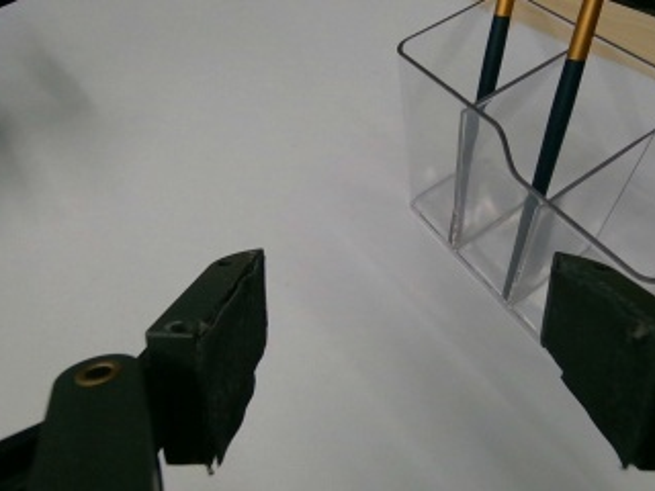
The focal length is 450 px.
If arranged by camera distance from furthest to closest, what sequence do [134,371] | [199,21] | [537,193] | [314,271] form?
1. [199,21]
2. [314,271]
3. [537,193]
4. [134,371]

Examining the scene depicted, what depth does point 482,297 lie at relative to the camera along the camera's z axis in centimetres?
21.8

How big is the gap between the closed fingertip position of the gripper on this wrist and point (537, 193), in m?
0.066

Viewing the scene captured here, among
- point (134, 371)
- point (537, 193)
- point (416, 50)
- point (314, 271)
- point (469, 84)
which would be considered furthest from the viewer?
point (314, 271)

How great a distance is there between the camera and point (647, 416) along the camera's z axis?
0.065m

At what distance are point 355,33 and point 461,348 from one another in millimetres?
272

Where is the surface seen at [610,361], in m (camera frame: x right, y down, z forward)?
(0.049, 0.020, 0.073)

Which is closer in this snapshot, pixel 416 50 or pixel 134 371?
pixel 134 371

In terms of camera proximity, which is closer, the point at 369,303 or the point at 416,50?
the point at 416,50

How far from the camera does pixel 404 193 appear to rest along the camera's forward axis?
26.3cm

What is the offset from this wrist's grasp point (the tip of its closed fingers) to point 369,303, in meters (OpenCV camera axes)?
(0.004, 0.024, 0.118)

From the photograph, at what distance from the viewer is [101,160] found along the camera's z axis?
1.106 feet

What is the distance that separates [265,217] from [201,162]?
0.243 feet

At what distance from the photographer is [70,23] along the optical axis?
18.21 inches

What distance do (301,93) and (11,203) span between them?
0.728 ft

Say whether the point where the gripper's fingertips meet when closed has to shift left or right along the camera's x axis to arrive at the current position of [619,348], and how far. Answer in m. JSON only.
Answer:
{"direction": "right", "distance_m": 0.031}

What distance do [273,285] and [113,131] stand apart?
0.203 metres

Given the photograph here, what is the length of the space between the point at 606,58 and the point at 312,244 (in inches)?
6.51

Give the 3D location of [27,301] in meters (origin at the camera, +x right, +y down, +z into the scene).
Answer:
(-0.179, 0.034, 0.280)

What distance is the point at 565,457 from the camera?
174 millimetres

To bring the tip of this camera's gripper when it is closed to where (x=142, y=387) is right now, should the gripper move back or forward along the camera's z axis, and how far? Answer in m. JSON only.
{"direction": "back", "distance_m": 0.047}

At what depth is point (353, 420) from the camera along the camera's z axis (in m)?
0.200

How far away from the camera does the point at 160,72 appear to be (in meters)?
0.384

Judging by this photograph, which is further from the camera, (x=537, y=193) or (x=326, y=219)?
(x=326, y=219)

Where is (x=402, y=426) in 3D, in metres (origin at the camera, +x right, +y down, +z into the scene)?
(0.033, 0.080, 0.194)

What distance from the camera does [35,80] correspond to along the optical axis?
416 mm
